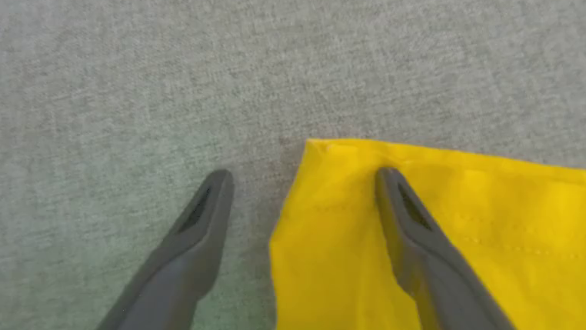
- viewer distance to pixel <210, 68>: 11.3 centimeters
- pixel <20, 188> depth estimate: 11.3 centimeters
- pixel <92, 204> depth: 11.2 centimeters
